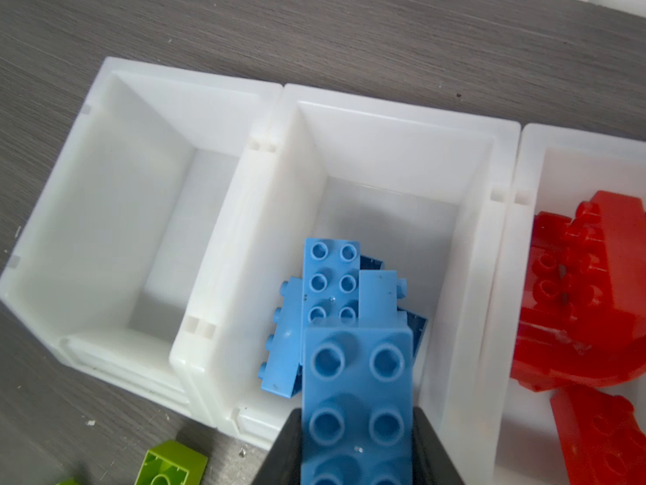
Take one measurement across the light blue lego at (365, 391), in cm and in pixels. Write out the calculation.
Physical size ≈ 3.0 cm
Opposite edges: (303, 391), (412, 392)
Size in pixels = sqrt((412 - 303)^2 + (392 - 391)^2) = 109 px
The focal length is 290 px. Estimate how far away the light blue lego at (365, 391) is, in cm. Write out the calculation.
Distance from the camera = focal length * physical size / size in pixels = 290 * 3.0 / 109 = 8.0 cm
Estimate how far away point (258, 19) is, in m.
0.275
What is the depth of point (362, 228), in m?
0.213
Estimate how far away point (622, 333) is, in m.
0.121
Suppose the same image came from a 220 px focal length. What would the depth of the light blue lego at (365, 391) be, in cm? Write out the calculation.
Distance from the camera = focal length * physical size / size in pixels = 220 * 3.0 / 109 = 6.1 cm
